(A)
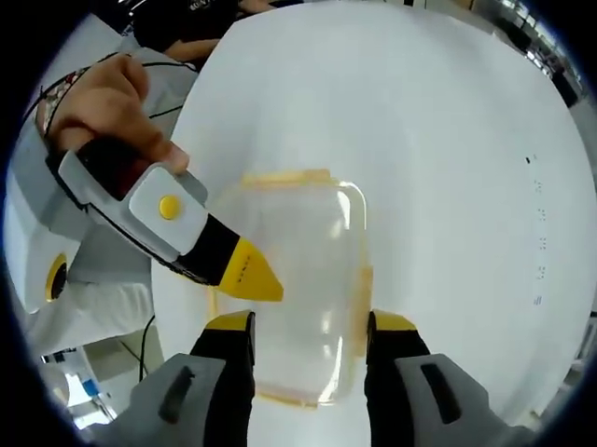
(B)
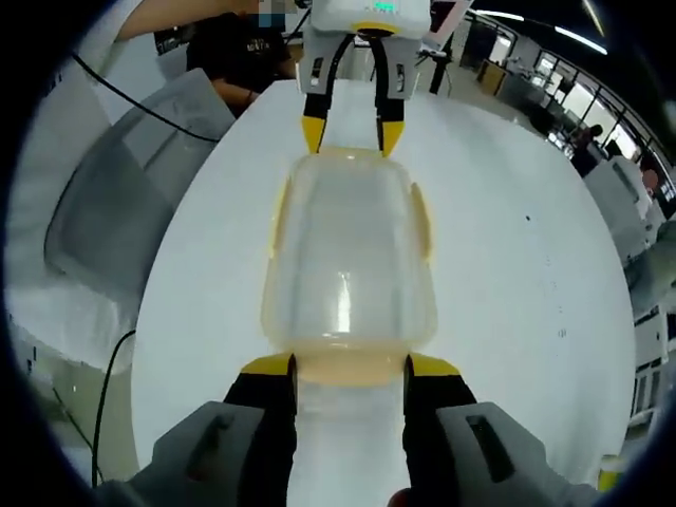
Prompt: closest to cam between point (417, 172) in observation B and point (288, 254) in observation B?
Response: point (288, 254) in observation B

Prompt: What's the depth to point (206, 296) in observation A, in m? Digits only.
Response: 0.213

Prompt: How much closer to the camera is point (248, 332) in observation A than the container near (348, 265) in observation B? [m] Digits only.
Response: 0.108

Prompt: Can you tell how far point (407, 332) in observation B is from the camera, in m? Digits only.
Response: 0.169

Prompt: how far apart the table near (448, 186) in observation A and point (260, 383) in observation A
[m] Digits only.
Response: 0.320

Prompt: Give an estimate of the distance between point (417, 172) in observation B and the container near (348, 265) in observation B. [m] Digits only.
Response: 0.218

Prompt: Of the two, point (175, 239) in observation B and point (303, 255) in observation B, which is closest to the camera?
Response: point (303, 255) in observation B

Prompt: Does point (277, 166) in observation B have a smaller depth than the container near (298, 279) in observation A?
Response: No.

